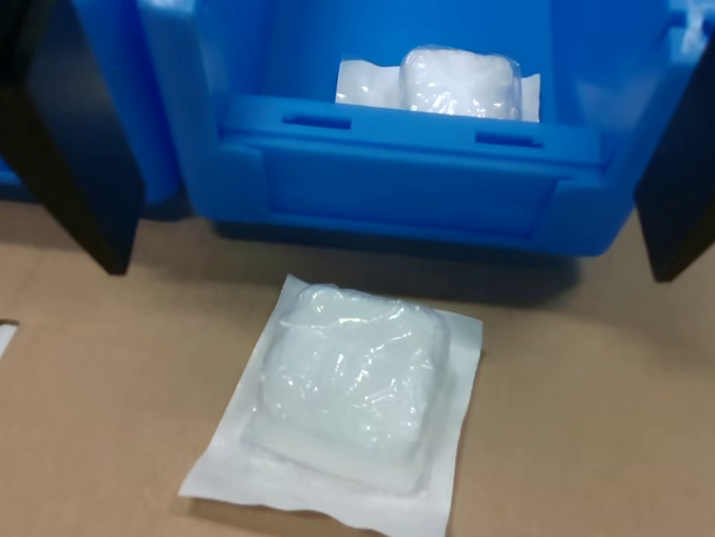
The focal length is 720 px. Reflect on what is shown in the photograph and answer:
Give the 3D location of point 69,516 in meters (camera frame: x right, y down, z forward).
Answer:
(-0.078, 0.068, 0.199)

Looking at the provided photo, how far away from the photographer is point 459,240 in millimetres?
253

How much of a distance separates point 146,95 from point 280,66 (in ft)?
0.35

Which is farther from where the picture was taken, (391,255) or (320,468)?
(391,255)

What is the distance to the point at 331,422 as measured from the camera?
19.5cm

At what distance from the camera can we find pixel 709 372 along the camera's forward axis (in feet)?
0.80

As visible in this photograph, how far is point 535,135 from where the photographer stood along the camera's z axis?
224 millimetres

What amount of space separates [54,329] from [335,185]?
0.339 feet

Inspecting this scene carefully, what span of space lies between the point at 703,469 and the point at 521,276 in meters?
0.09

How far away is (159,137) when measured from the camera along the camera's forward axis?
0.773ft

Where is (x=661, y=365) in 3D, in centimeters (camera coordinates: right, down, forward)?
(10.2, 3.3, 24.3)

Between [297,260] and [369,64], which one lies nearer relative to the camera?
[297,260]

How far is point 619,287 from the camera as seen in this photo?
0.27m

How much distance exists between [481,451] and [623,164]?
0.10m

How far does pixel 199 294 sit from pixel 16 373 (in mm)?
61

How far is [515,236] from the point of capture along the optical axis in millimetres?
248

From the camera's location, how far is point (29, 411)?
21.9 centimetres

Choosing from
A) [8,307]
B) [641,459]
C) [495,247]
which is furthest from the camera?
[495,247]

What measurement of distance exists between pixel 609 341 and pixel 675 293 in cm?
3.7

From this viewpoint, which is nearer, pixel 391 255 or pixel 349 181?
pixel 349 181

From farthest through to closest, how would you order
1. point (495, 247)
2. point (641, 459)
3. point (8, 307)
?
1. point (495, 247)
2. point (8, 307)
3. point (641, 459)

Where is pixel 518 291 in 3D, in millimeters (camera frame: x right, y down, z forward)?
(58, 8, 261)

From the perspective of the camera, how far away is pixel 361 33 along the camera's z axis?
0.33 meters
